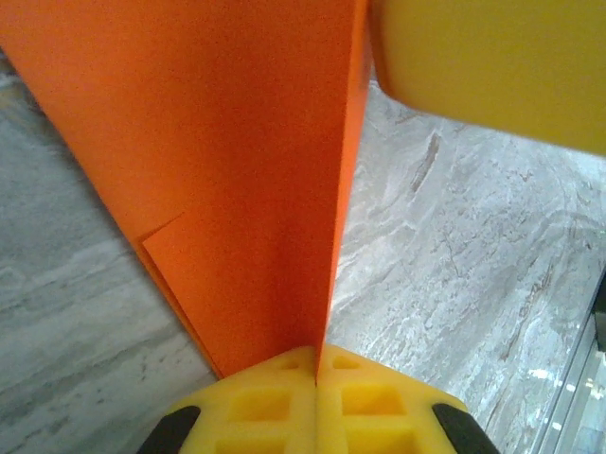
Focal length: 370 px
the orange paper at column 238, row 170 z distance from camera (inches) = 2.8
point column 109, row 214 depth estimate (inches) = 2.5
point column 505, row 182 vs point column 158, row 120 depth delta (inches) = 4.2
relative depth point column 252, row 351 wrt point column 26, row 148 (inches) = 0.9
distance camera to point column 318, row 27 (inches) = 2.7
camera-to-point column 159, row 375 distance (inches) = 2.8
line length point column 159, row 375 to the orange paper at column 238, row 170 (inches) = 1.7
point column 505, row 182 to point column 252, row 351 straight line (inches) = 5.6
